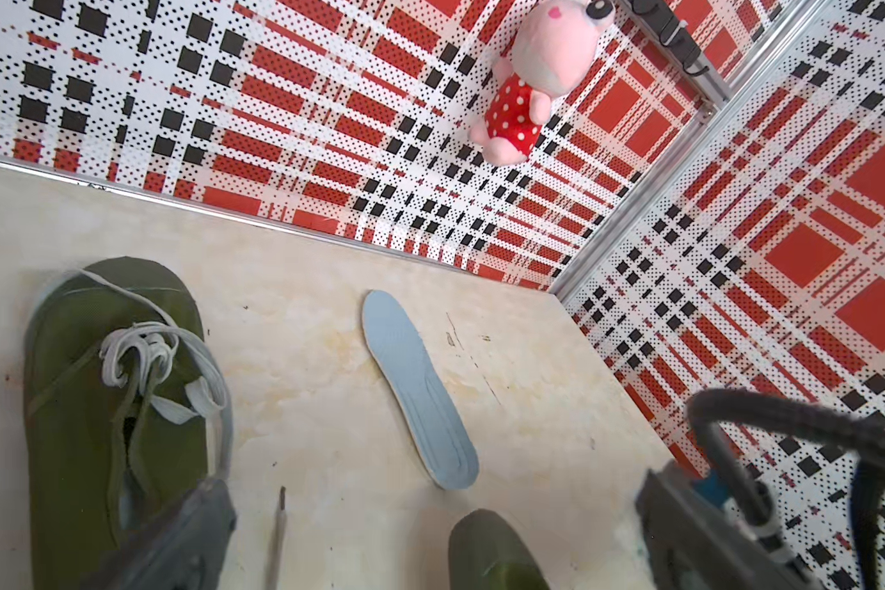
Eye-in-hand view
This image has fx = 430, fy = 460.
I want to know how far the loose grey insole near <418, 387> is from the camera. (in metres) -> About 0.462 m from the camera.
